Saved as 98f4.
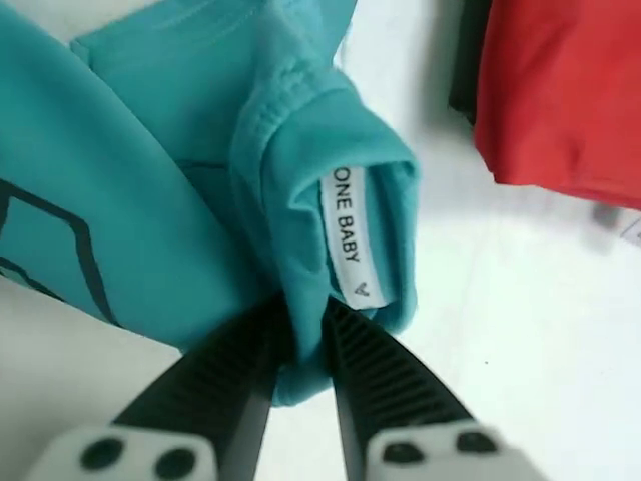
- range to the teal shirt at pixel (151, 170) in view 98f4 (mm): 131
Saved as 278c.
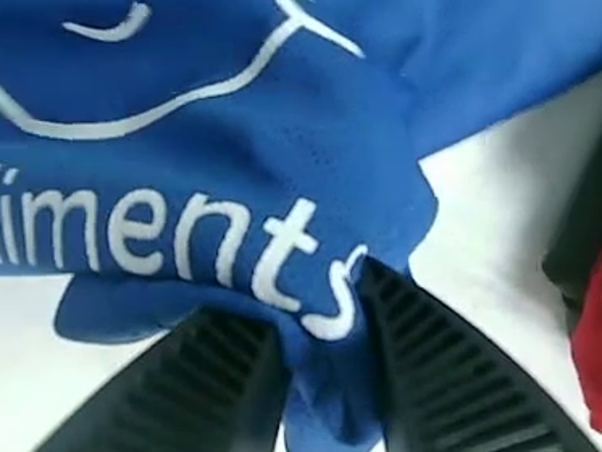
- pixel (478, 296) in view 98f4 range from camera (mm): 204
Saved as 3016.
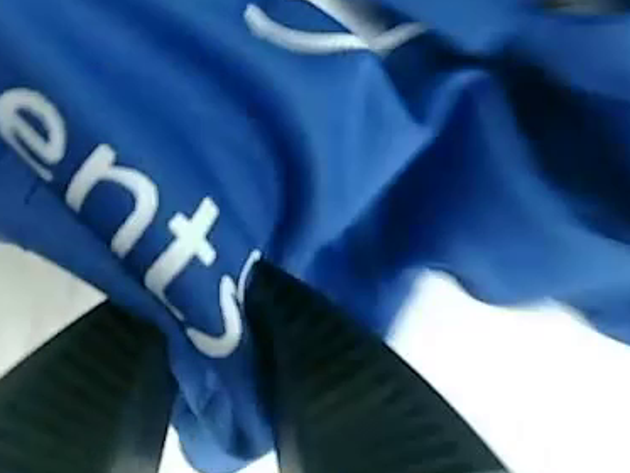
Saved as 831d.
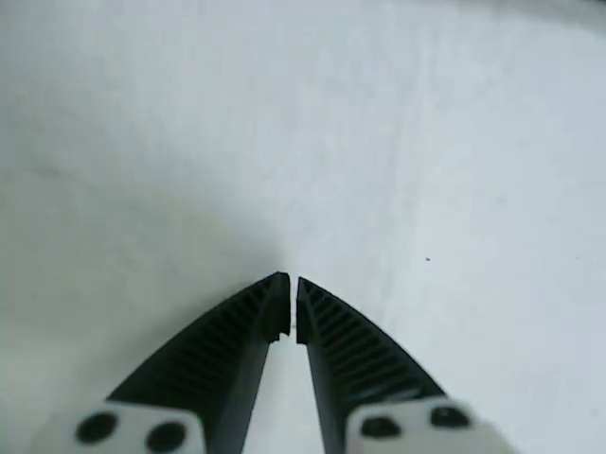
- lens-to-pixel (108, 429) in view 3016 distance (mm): 93
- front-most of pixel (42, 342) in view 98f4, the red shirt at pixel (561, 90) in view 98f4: red shirt at pixel (561, 90) in view 98f4
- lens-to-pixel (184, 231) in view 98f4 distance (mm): 133
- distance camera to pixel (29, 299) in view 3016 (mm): 175
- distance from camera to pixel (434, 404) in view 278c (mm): 96
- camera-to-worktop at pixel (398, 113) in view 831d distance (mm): 133
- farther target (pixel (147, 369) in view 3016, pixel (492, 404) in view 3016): pixel (492, 404) in view 3016
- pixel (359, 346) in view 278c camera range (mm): 121
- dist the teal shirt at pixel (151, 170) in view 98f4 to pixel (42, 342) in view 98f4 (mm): 117
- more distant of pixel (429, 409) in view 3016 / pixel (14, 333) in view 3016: pixel (14, 333) in view 3016
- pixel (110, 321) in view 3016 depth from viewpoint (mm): 114
